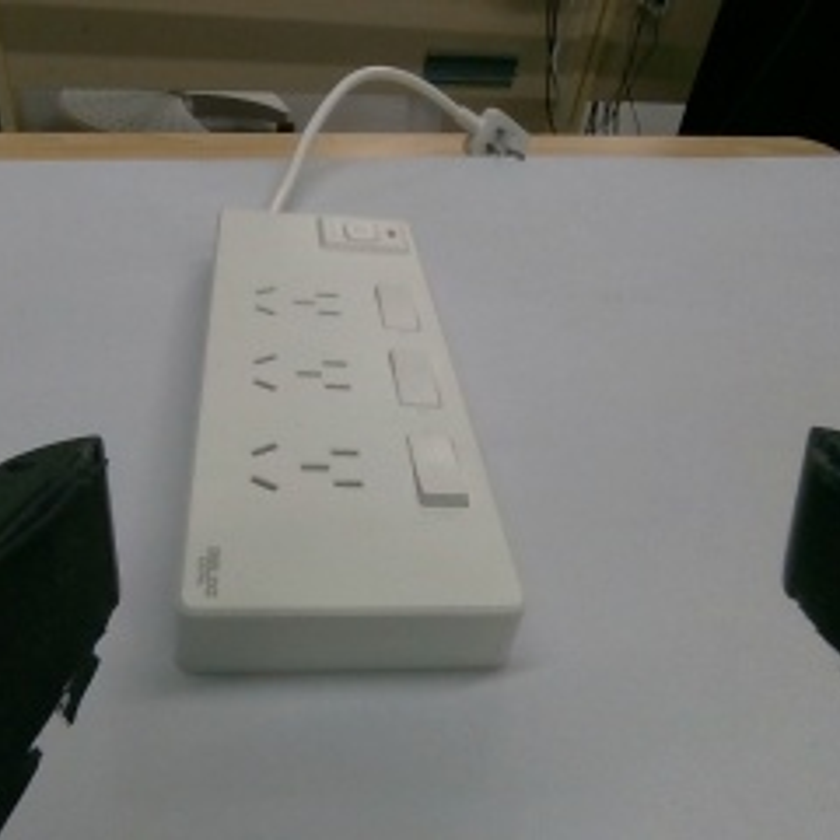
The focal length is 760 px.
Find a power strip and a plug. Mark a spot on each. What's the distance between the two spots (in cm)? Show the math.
Power strip: at (348, 572), depth ≈ 19.1 cm
Plug: at (498, 138), depth ≈ 50.9 cm
Gap across the image ≈ 24.5 cm
Depth gap = 50.9 − 19.1 = 31.8 cm
Straight-line distance = √(gap across the image² + depth gap²) = √(24.5² + 31.8²) = 40.1 cm
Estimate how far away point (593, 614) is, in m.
0.221
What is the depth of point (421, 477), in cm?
21.8
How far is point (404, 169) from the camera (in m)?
0.465
